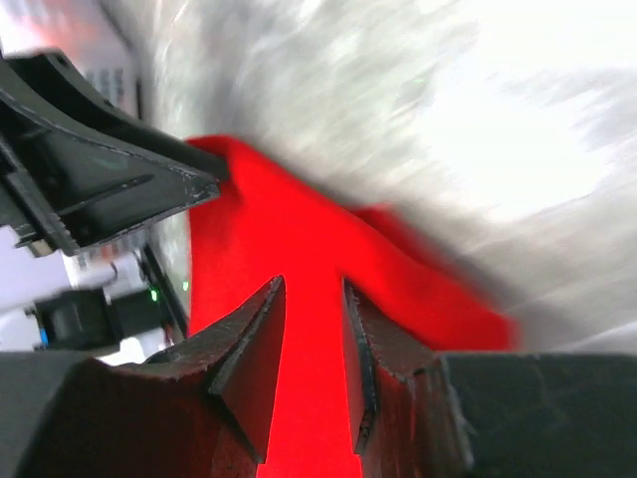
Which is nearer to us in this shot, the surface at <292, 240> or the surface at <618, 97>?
the surface at <618, 97>
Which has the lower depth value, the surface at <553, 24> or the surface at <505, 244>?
the surface at <553, 24>
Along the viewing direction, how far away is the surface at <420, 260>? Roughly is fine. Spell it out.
five inches
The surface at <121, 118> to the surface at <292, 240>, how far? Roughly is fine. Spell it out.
five inches
